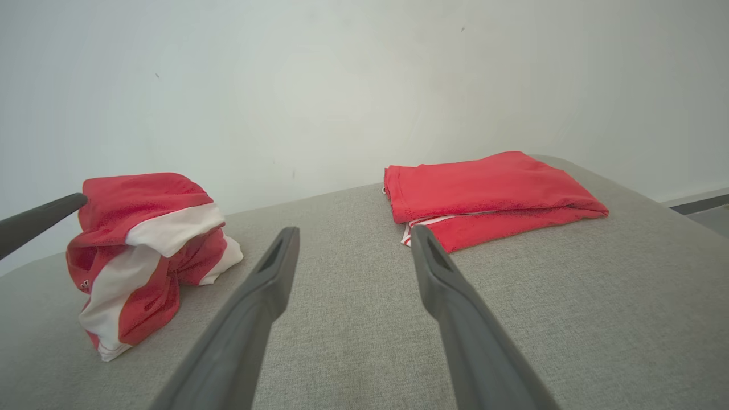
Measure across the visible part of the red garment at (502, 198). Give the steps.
Real size ~ 20.6 cm
Edges: (392, 212), (584, 189)
Apparent size = sqrt((584 - 392)**2 + (212 - 189)**2) = 193 px
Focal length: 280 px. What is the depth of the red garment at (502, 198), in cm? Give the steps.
Distance = focal length * real size / apparent size = 280 * 20.6 / 193 = 29.9 cm
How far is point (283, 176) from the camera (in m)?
0.608
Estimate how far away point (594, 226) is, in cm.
26.6
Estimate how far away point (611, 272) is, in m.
0.217
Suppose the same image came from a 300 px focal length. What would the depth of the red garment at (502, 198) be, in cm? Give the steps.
Distance = focal length * real size / apparent size = 300 * 20.6 / 193 = 32.0 cm
